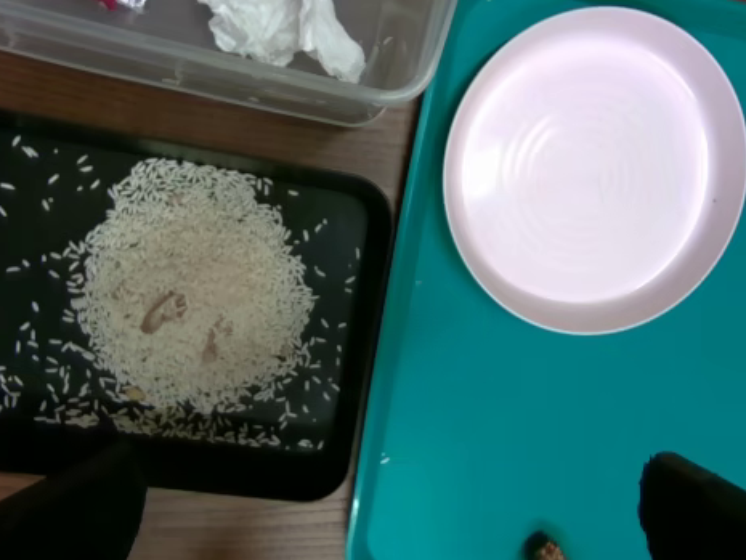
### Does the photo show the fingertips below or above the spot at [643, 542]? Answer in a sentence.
In the photo, the fingertips are above the spot at [643, 542].

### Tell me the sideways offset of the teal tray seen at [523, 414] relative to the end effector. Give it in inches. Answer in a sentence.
The lateral move that lines the hand up with the teal tray seen at [523, 414] is 3.4 inches to the right.

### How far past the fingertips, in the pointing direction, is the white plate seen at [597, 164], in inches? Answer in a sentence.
The forward offset of the white plate seen at [597, 164] from the gripper's fingertips along the approach axis is 9.7 inches.

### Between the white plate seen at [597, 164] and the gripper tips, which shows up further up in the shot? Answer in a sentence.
The white plate seen at [597, 164] is further up in the shot.

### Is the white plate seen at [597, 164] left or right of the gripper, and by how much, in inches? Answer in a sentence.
Seen from the wrist camera, the white plate seen at [597, 164] is offset from the fingertips by 4.9 inches to the right.

